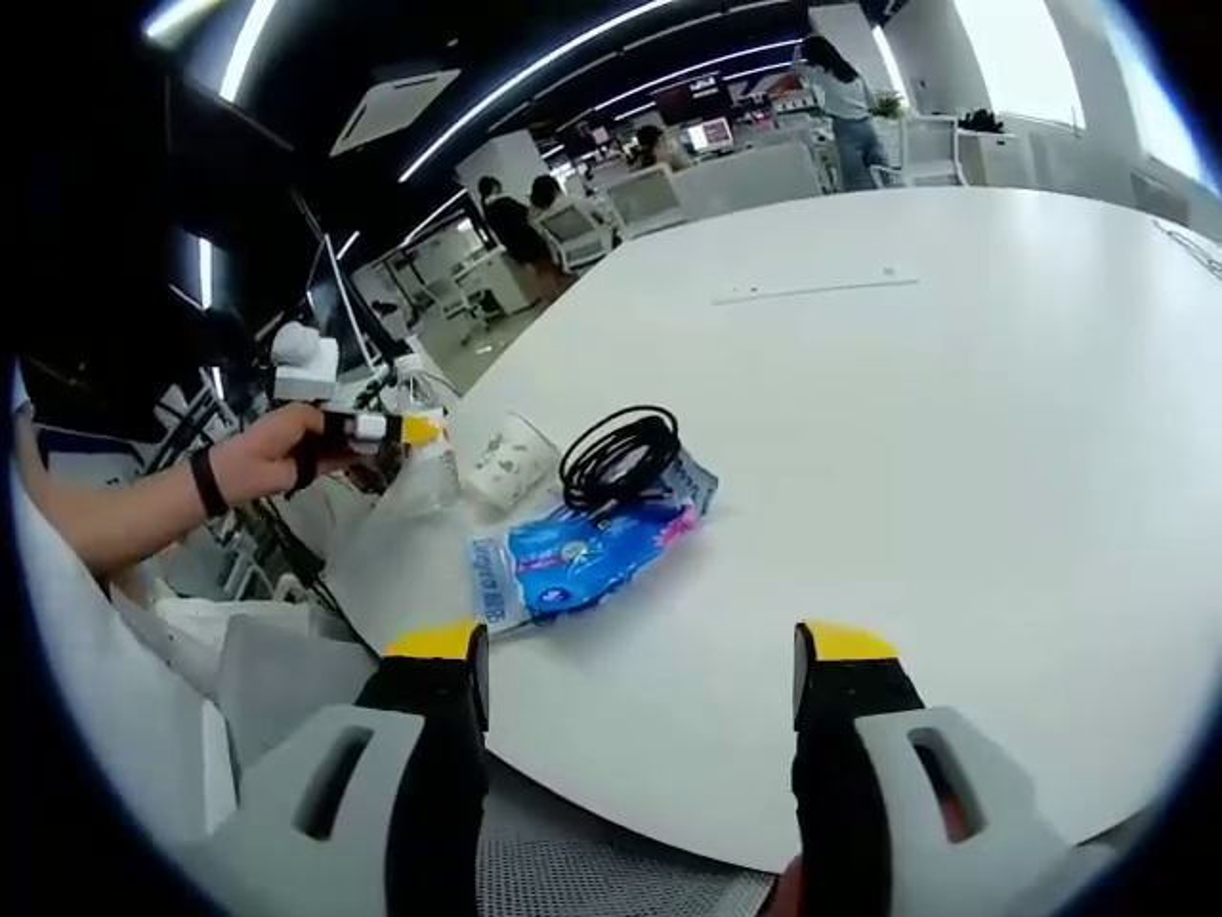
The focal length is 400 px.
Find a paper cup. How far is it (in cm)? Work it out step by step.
Location: (516, 459)
Edges: (486, 500), (538, 432)
Size in pixels = sqrt((538 - 486)**2 + (500 - 432)**2) = 86 px
Physical size ~ 8.1 cm
Distance = focal length * physical size / size in pixels = 400 * 8.1 / 86 = 37.7 cm
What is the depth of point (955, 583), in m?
0.162
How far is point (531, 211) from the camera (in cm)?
275.9
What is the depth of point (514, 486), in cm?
36.2
